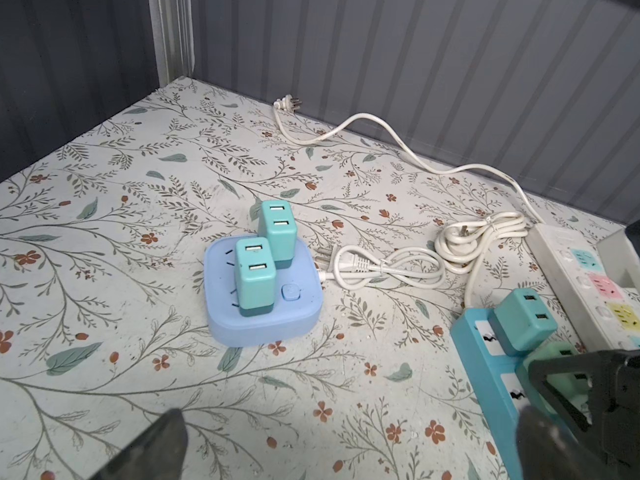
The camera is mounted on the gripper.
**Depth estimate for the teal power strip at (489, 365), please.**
The camera is 28.9 centimetres from the teal power strip at (489, 365).

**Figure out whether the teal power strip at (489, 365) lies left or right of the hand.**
Right, as far as I can tell.

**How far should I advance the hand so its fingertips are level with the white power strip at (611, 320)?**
22.8 centimetres ahead.

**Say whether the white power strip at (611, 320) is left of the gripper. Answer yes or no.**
no

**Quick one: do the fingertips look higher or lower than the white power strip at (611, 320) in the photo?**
The fingertips are lower in the photo.

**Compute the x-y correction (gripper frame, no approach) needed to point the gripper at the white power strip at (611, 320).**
In the tool frame, pointing the fingers straight at the white power strip at (611, 320) calls for a shift of 29.5 centimetres right and 15.6 centimetres down.

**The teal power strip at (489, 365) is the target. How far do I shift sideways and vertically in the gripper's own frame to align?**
The sideways and vertical offset from the gripper's axis to the teal power strip at (489, 365) is 12.3 centimetres right and 13.5 centimetres down.

